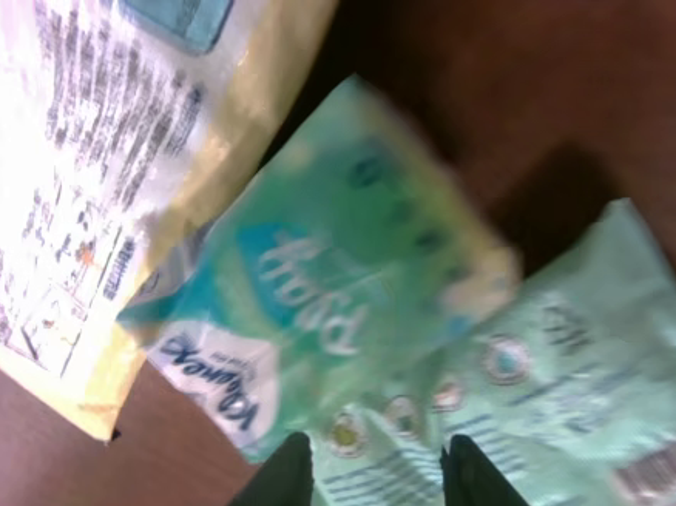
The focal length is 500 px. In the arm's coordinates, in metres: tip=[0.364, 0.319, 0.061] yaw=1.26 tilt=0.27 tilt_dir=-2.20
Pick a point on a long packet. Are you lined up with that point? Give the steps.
Long packet: pixel (88, 113)
Where the gripper would land: (414, 365)
Error right in the image ≈ -0.072 m
Error up in the image ≈ 0.062 m
Image right, in the arm's axes = (cos(yaw), sin(yaw)) = (cos(1.26), sin(1.26)) = (0.306, 0.952)
Image up, in the arm's axes = (-sin(yaw), cos(yaw)) = (-0.952, 0.306)
Move = error right × image right + error up × image up = -0.072 × (0.306, 0.952) + 0.062 × (-0.952, 0.306) = (-0.081, -0.050) m
Target = tip + move = (0.364, 0.319) + (-0.081, -0.050) = (0.283, 0.269) m
Length of the move = √((-0.081)² + (-0.050)²) = 0.095 m
Lined up (within 0.02 m)? 0.095 ≥ 0.02, so no
